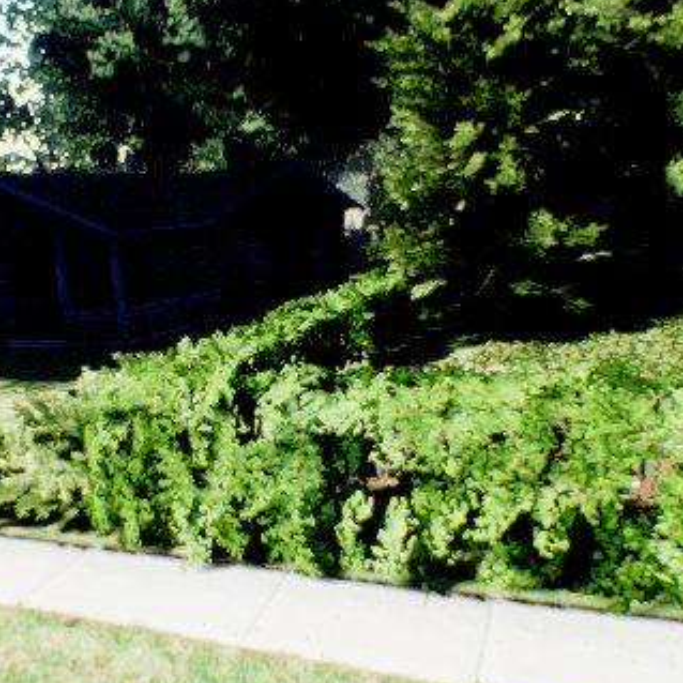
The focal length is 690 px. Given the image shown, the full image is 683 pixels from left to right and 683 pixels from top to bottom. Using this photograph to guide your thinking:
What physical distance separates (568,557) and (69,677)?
14.6ft

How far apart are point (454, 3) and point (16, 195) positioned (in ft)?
47.5

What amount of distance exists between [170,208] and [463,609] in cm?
1972

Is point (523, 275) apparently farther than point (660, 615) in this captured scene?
Yes

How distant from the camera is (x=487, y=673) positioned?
4.91m

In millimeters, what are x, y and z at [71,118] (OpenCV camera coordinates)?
(-17000, -13923, 40720)

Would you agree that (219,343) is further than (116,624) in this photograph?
Yes

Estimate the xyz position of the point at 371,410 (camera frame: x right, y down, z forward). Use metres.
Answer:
(0.21, 0.58, 5.97)

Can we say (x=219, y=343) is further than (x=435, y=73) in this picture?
No

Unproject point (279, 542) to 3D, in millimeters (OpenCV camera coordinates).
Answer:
(-623, 1878, 6408)

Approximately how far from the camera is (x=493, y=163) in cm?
1571

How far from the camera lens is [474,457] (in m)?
5.54

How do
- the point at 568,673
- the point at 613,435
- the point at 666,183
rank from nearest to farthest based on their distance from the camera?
the point at 568,673 < the point at 613,435 < the point at 666,183

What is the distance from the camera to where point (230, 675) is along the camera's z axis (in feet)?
16.1

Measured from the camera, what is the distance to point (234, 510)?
6.14 m

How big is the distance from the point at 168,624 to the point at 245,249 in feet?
68.5

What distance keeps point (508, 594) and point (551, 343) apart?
10.7 meters

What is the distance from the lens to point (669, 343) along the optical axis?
15436mm

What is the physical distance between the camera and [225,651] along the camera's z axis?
5.17 metres

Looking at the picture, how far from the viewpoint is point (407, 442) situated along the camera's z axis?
575cm

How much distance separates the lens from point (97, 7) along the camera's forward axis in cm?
3565

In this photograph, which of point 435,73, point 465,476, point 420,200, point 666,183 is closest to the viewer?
point 465,476

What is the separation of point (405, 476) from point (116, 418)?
9.51 ft
